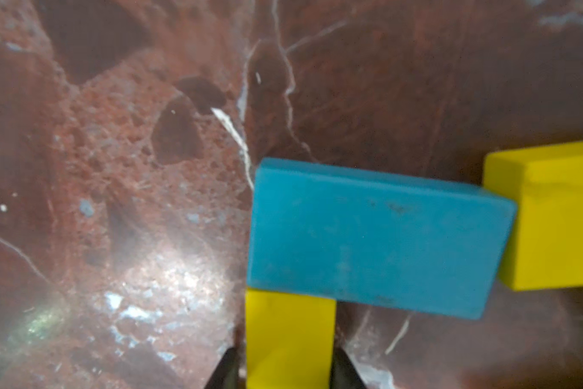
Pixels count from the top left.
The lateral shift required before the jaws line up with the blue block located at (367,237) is 0.8 inches to the right.
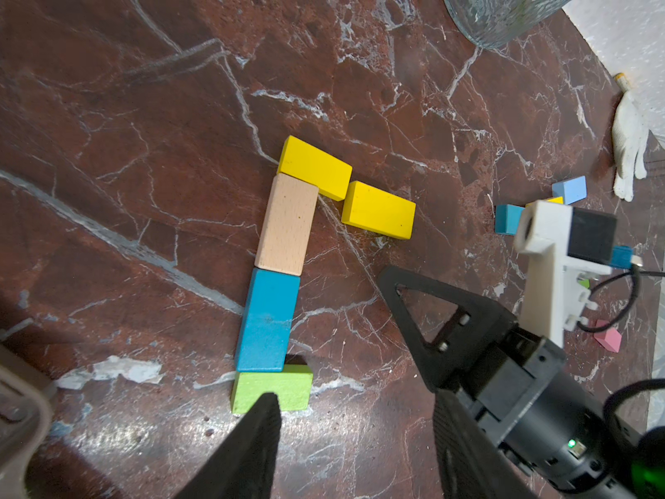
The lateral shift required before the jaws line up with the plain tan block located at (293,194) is 1.7 inches to the left.
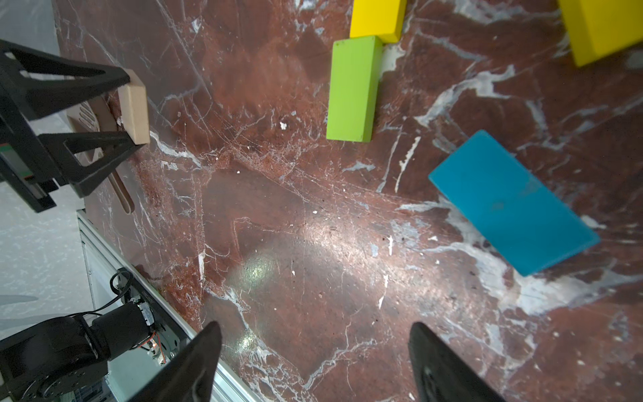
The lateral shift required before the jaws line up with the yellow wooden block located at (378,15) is 1.2 inches to the right.
